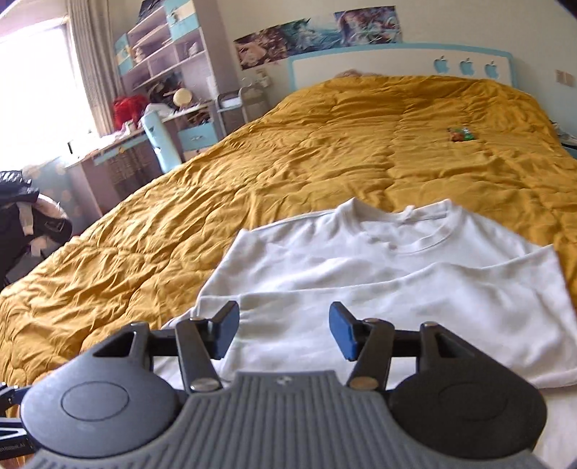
<question>I'd like the distance from the camera to the spot at pixel 309,90. In inches, please.</question>
<answer>54 inches.</answer>
<question>Between the spot at pixel 114,369 and the spot at pixel 342,235, what's the distance in inches?</question>
<answer>14 inches.</answer>
<question>what depth is the spot at pixel 289,311 at
In inches, please.</question>
<answer>11 inches.</answer>
<question>depth check: the spot at pixel 429,101 vs the spot at pixel 114,369, which is farther</question>
<answer>The spot at pixel 429,101.</answer>
